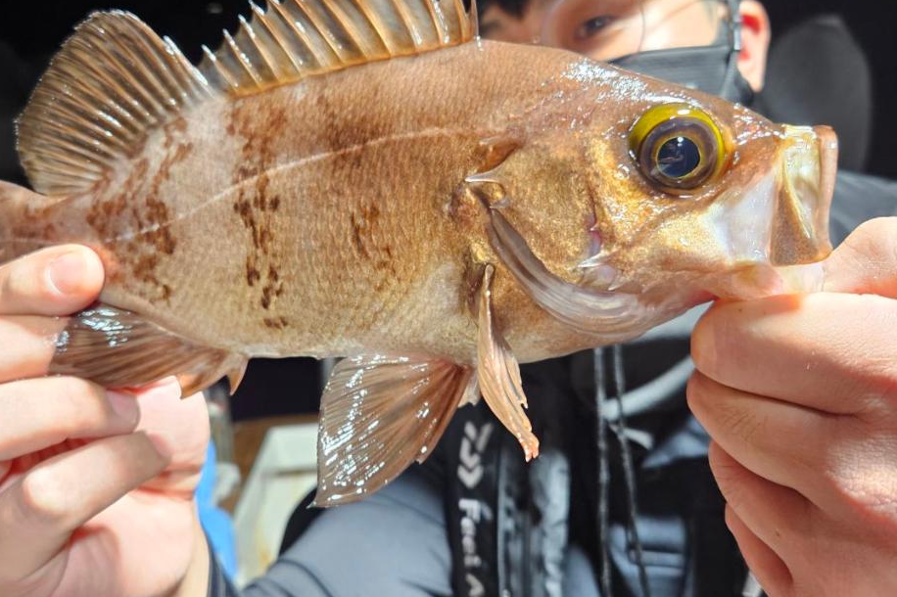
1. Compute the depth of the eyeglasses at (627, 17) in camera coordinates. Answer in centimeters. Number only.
62.4
